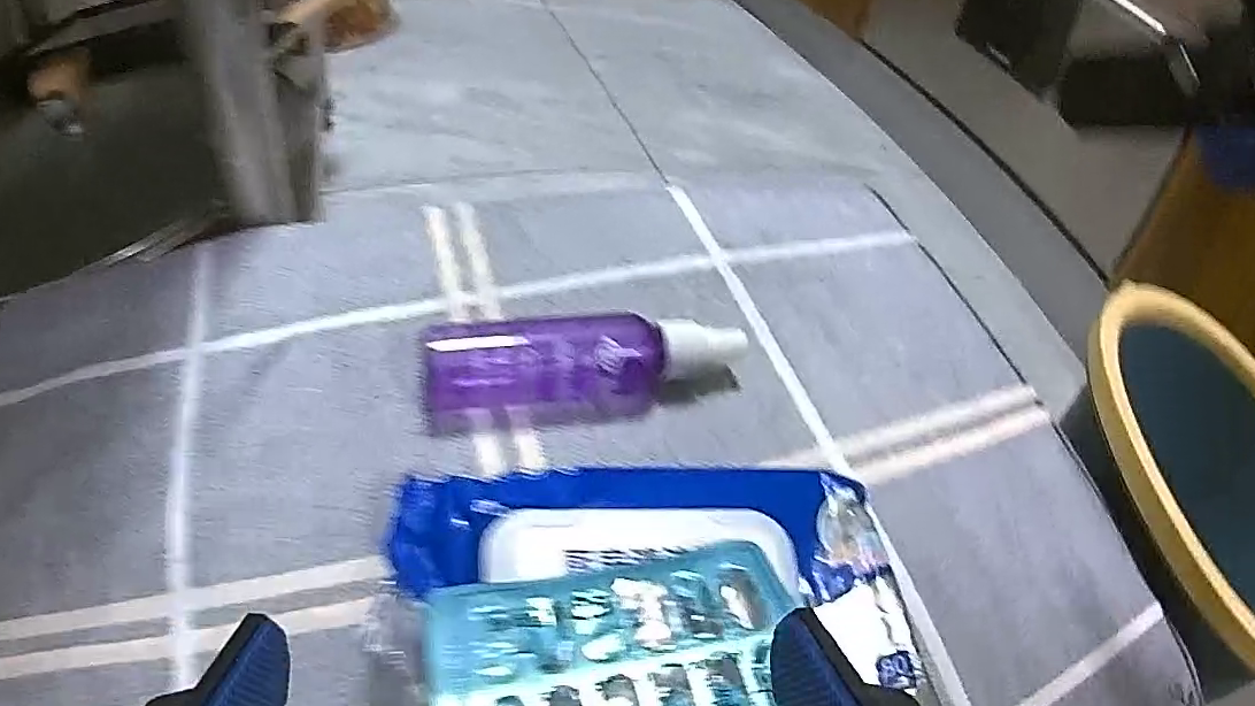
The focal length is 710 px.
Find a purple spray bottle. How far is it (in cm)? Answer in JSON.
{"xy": [545, 368], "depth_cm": 25.2}
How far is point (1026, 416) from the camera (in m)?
0.278
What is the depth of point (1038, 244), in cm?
68.9
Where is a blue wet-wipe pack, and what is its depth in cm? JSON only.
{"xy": [648, 521], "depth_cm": 20.7}
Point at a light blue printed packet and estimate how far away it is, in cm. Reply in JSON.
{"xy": [602, 699], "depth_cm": 16.0}
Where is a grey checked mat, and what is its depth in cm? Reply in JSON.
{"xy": [97, 515], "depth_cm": 22.9}
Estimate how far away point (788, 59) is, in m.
1.096
